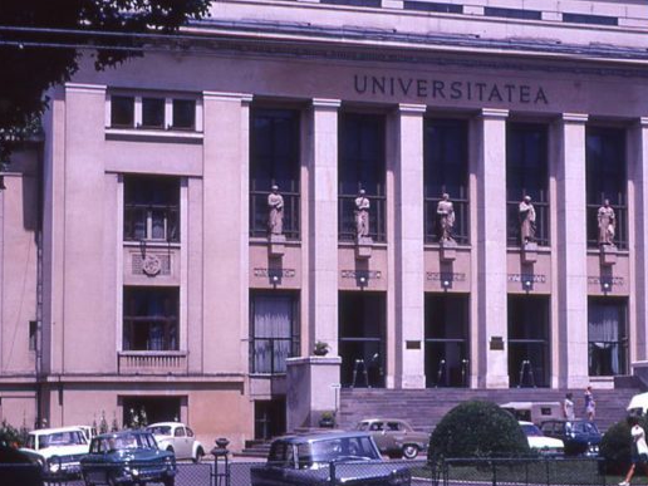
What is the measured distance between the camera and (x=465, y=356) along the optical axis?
60.5 m

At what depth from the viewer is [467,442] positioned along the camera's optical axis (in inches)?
1460

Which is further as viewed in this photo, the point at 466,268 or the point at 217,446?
the point at 466,268

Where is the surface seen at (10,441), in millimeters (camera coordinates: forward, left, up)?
(37559, 8166, -5194)

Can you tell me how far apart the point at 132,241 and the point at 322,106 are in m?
9.33

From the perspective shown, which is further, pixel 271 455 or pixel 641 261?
pixel 641 261

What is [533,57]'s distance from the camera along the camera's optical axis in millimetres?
58533

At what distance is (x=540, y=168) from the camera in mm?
60763

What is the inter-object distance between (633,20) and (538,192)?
48.8 feet

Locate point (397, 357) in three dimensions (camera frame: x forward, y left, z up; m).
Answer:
(58.07, -3.03, -4.73)

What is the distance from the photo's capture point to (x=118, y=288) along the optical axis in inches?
2184

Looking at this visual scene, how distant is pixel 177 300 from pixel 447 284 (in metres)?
11.3

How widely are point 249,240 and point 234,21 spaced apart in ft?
28.8

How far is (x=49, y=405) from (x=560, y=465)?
2987 cm

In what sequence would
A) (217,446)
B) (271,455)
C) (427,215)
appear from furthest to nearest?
(427,215), (217,446), (271,455)

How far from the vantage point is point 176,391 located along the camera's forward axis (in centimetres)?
5554

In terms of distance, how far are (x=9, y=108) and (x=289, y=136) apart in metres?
34.1

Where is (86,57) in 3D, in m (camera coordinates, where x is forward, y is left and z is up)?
(54.02, 8.94, 7.01)

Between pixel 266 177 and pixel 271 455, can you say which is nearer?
pixel 271 455

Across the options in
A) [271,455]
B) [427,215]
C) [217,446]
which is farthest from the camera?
[427,215]

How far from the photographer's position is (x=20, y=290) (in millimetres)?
56654

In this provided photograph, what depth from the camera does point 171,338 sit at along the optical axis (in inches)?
2215

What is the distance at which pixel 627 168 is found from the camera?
200ft
